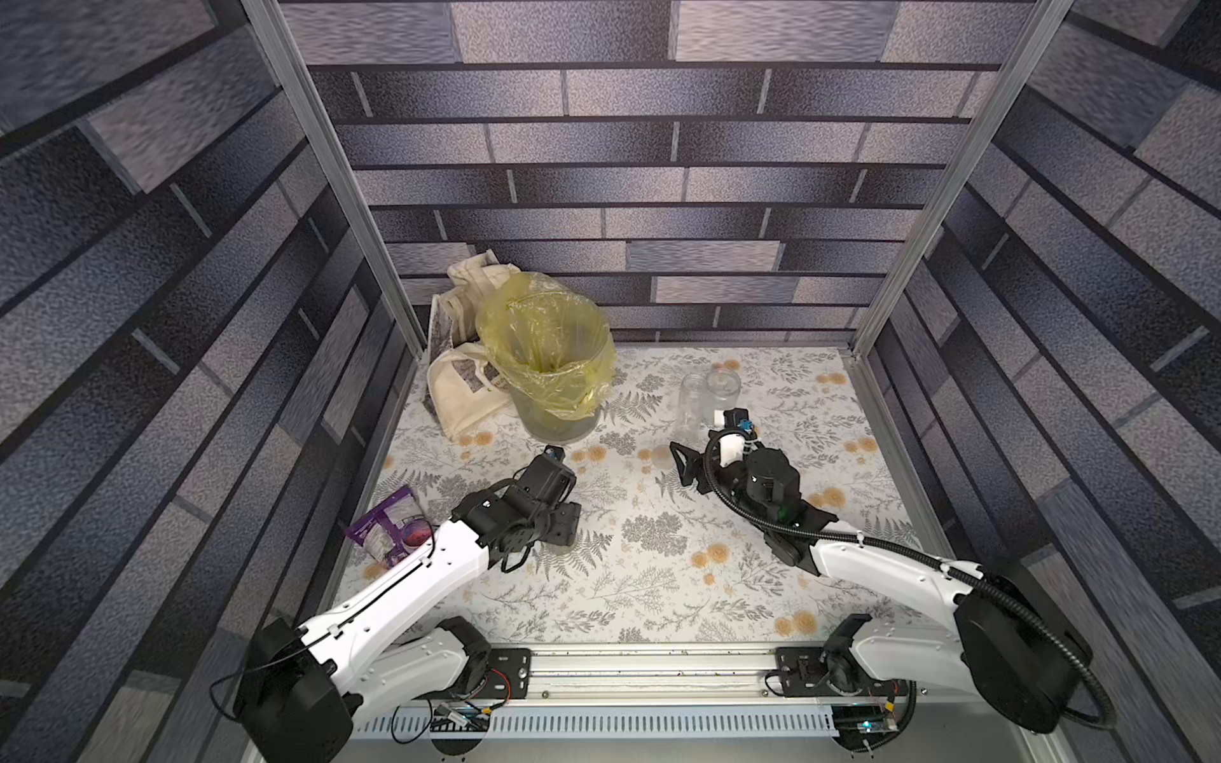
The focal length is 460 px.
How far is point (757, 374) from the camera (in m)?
1.176
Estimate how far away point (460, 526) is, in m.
0.537
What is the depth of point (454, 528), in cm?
53.6
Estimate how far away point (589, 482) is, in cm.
97.8
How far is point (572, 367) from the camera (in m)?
0.829
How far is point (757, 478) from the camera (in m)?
0.630
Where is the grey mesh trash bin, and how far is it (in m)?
(540, 423), 1.031 m
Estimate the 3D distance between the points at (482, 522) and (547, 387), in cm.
32.4
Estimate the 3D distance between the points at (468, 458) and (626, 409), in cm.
37.6
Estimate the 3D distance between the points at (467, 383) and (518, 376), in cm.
25.2
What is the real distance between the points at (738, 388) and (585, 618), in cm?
54.3
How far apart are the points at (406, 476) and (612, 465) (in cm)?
44.2
